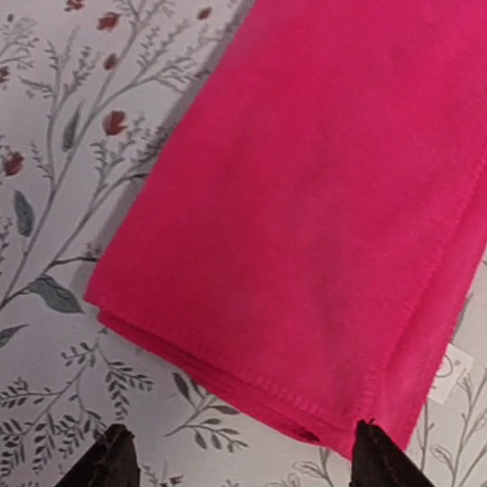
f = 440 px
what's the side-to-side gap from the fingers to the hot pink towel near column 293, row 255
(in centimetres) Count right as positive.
2.1

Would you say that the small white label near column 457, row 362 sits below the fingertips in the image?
no

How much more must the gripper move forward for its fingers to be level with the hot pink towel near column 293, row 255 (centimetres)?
9.7

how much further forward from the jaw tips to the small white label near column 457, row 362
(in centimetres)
6.4

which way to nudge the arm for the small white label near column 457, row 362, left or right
right

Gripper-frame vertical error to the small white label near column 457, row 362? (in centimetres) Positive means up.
-3.9

